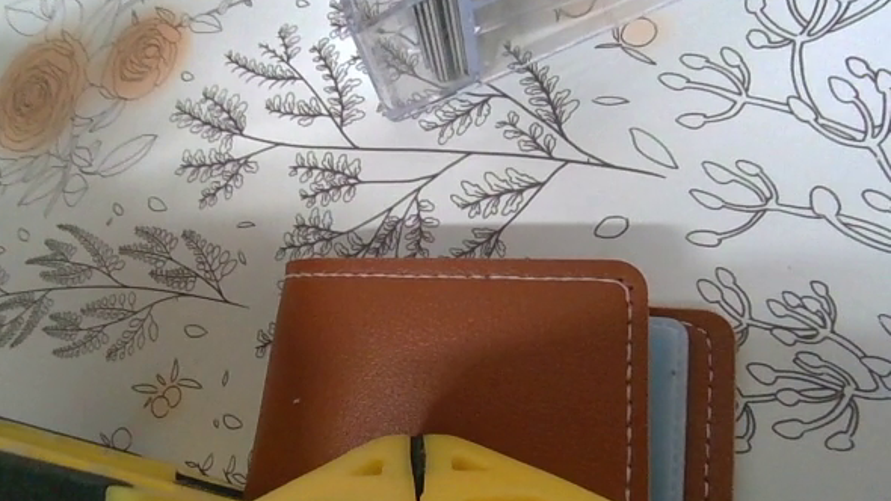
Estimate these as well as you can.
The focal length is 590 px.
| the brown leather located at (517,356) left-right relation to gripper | right |
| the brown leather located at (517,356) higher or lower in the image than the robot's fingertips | higher |
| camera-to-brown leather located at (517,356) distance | 9 cm |
